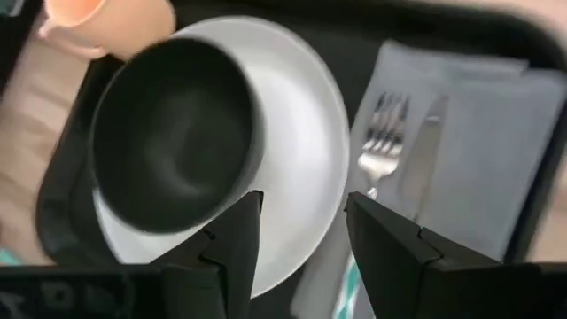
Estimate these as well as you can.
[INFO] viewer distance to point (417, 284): 6 centimeters
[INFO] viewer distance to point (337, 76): 26 centimeters
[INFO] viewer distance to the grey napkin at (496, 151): 20 centimeters
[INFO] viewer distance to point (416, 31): 24 centimeters
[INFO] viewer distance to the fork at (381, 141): 23 centimeters
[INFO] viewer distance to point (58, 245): 32 centimeters
